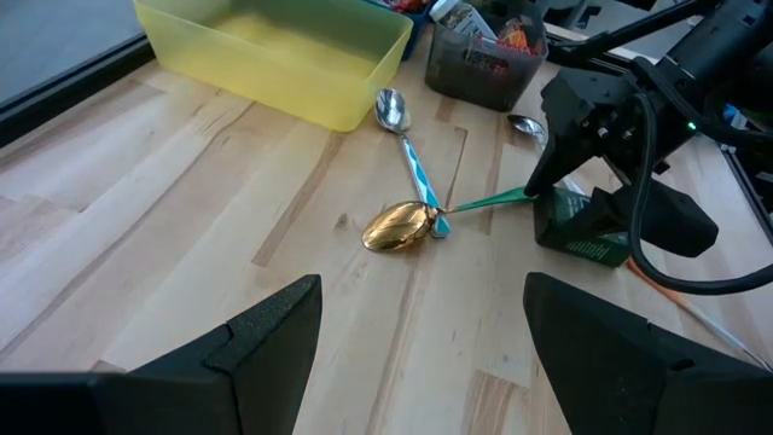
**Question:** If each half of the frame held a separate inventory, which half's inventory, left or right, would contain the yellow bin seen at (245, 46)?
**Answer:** left

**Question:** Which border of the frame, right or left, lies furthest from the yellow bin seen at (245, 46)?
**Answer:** right

